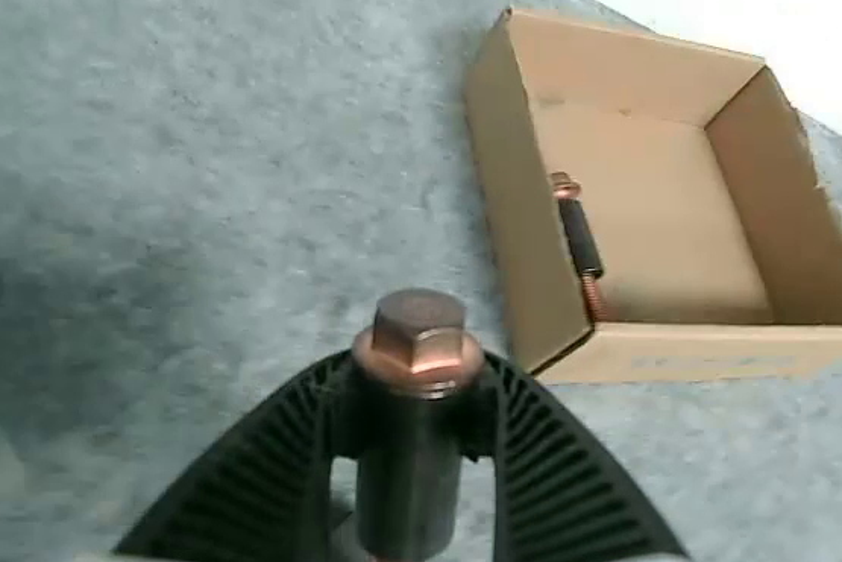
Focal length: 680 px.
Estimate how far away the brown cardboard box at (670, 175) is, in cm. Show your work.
Physical size ≈ 16.0 cm
Endpoints: (643, 34), (710, 379)
Size in pixels = √((710 - 643)² + (379 - 34)²) = 351 px
Distance = focal length · physical size / size in pixels = 680 · 16.0 / 351 = 31.0 cm
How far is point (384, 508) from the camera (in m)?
0.116
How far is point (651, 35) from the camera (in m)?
0.326
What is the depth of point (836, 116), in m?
0.441
